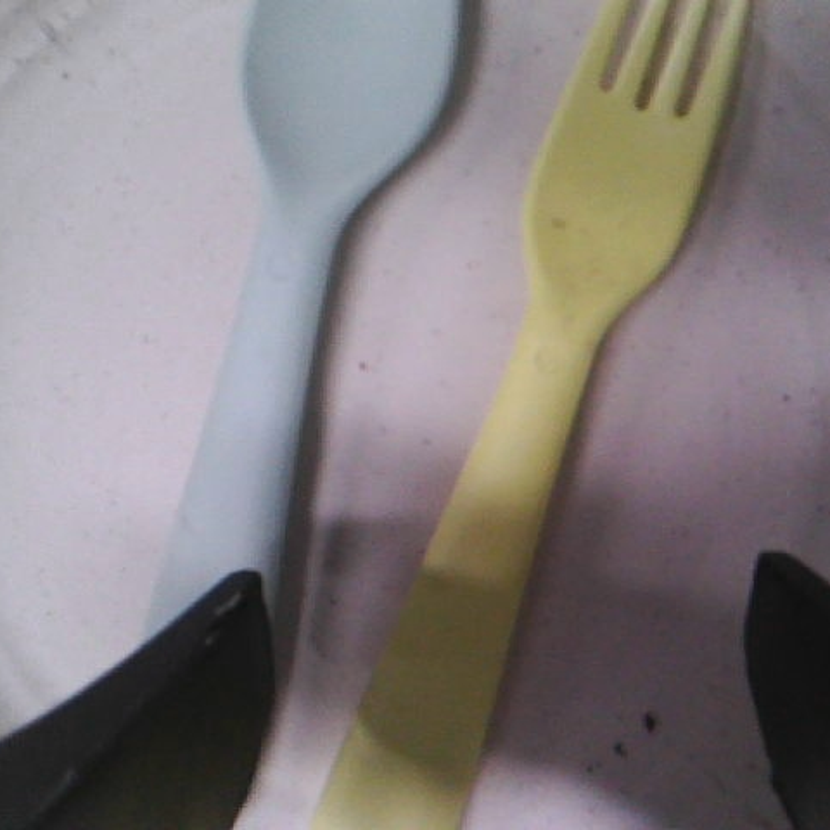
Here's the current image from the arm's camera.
(1) If you push the fork near (619, 168) toward the centre of the photo, on which side of it are you, right or left?
a) left
b) right
Solution: b
(2) Suppose the image is cut down the middle and the two halves trade places. Would the fork near (619, 168) then sit in the right-hand half?
a) yes
b) no
Solution: b
